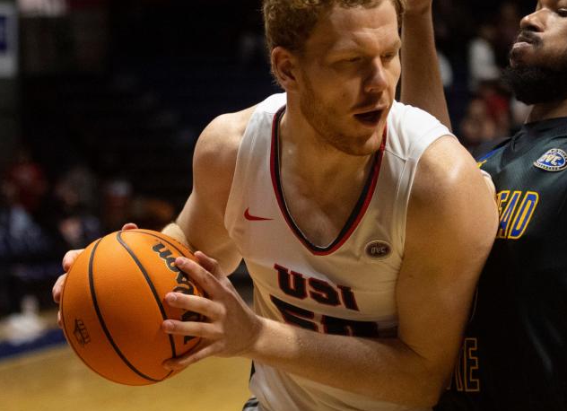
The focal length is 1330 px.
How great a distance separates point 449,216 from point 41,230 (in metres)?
13.1

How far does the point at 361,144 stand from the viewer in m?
2.62

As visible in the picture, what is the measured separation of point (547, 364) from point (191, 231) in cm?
90

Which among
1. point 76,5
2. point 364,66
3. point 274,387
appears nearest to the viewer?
point 364,66

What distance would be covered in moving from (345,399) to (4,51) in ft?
59.3

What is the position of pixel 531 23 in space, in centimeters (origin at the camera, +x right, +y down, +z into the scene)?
(55, -40, 291)

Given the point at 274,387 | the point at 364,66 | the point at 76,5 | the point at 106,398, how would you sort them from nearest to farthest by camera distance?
1. the point at 364,66
2. the point at 274,387
3. the point at 106,398
4. the point at 76,5

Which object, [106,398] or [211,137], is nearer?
[211,137]

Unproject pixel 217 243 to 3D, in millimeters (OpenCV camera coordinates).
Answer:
(-153, 89, 3124)

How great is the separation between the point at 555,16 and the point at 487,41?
14.7 m

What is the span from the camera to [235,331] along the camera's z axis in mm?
2448

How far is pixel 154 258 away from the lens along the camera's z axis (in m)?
2.60

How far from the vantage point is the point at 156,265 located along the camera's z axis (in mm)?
2581

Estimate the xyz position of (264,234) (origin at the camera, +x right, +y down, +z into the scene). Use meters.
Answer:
(-0.04, 0.06, 2.83)

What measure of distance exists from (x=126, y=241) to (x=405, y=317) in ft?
1.92

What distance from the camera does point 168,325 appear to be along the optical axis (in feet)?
7.85

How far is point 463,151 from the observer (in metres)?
2.72

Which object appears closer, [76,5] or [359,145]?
[359,145]

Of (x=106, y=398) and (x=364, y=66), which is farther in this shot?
(x=106, y=398)

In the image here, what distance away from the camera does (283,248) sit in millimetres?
2807

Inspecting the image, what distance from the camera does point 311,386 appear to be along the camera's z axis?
2972 mm

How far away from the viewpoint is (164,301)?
8.13 ft

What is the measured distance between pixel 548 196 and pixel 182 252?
761 mm
